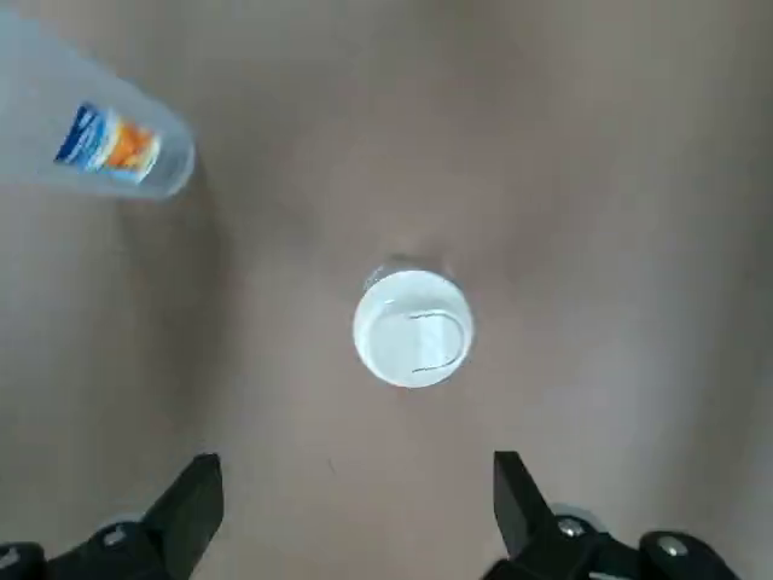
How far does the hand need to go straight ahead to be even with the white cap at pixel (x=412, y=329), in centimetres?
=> about 5 centimetres
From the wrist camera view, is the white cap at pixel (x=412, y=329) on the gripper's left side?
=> no
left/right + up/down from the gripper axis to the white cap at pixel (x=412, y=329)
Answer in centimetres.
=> right by 2 centimetres, up by 3 centimetres
